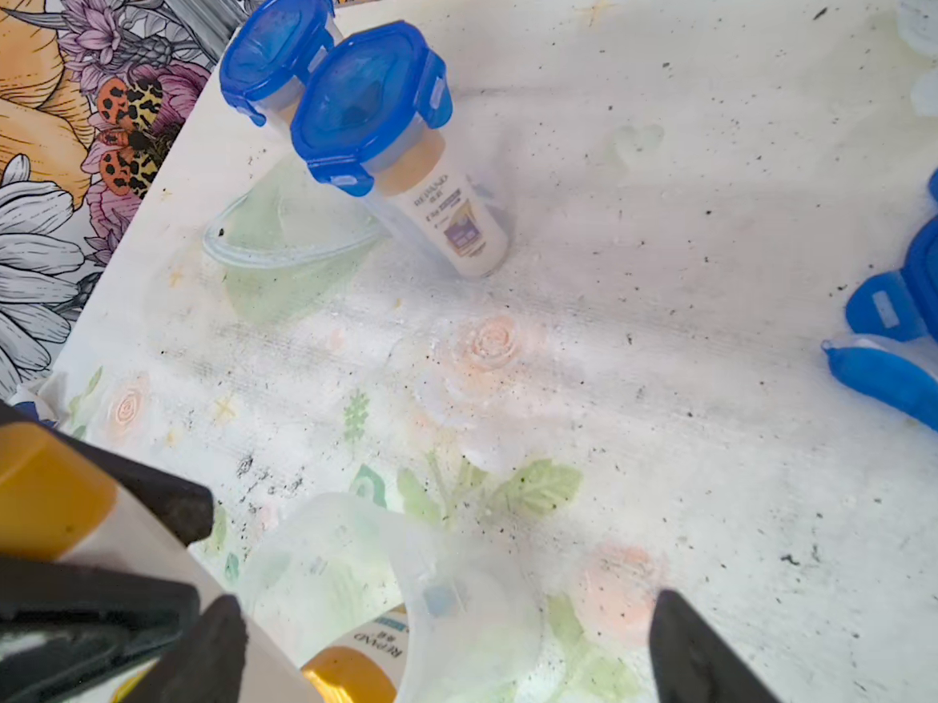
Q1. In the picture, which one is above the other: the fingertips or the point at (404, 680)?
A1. the fingertips

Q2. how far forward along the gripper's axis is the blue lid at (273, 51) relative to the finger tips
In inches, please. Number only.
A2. 12.1

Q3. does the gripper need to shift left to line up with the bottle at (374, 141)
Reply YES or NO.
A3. YES

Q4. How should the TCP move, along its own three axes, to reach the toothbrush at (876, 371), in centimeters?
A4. right by 19.4, down by 4.5, forward by 14.5

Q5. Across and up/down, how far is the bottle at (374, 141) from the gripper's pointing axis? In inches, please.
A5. left by 1.4, up by 1.5

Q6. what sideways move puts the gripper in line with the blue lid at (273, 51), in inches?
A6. left by 4.3

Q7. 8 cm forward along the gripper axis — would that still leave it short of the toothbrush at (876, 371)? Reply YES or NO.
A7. YES

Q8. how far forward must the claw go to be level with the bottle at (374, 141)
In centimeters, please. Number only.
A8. 20.6

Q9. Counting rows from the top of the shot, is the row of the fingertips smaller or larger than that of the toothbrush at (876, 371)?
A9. larger

